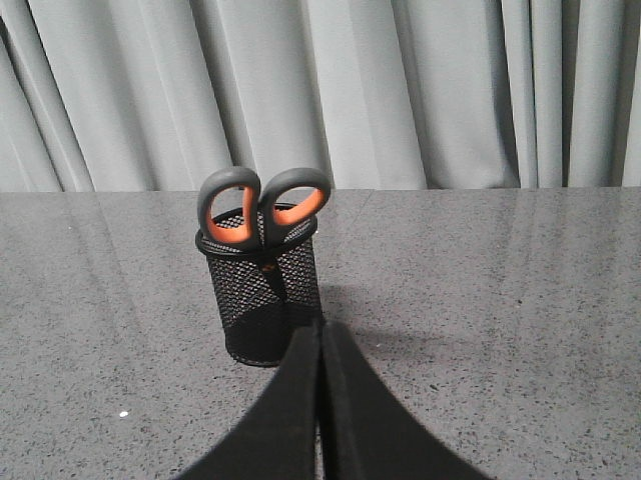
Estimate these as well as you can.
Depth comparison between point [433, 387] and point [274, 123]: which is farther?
Point [274, 123]

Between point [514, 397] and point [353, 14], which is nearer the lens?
Point [514, 397]

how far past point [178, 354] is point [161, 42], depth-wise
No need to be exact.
Approx. 27 centimetres

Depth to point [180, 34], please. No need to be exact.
Approx. 66 centimetres

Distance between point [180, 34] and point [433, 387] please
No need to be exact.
Approx. 57 centimetres

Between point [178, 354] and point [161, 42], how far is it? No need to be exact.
Approx. 46 centimetres

